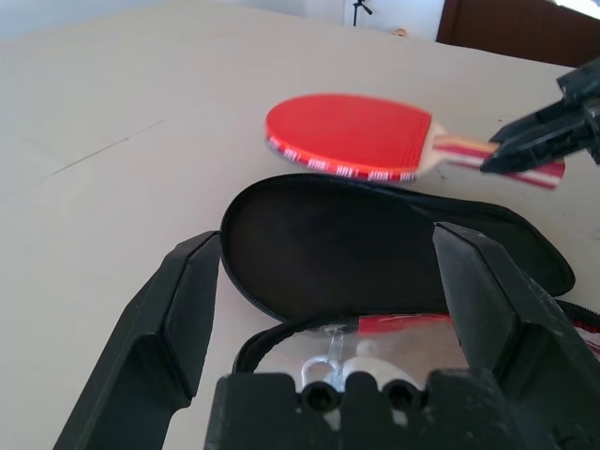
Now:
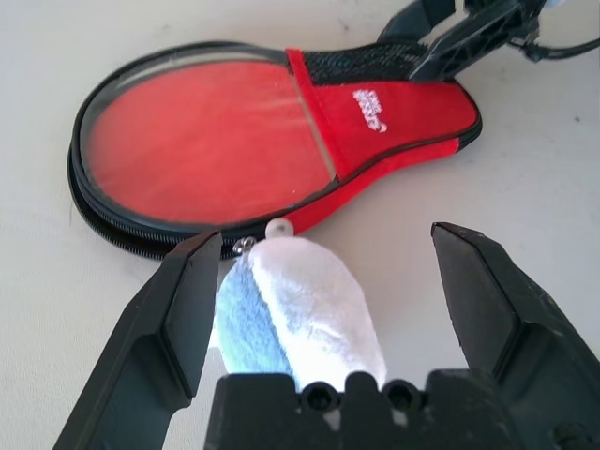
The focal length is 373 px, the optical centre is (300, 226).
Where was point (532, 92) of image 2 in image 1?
out of view
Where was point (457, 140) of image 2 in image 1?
hidden
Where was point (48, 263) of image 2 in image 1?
hidden
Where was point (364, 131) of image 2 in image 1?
hidden
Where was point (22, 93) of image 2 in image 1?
[179, 208]
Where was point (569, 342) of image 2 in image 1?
on the gripper
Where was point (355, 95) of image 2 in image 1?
hidden
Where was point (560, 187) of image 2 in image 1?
out of view
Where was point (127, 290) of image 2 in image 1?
hidden
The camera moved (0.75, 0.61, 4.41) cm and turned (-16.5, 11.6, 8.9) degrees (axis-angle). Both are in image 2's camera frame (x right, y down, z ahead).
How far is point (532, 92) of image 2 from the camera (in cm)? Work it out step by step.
Same point in image 1: out of view, so can't triangulate
Depth ≈ 31.8 cm
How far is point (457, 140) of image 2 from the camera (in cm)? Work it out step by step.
Same point in image 1: hidden, so can't triangulate
Depth ≈ 25.8 cm
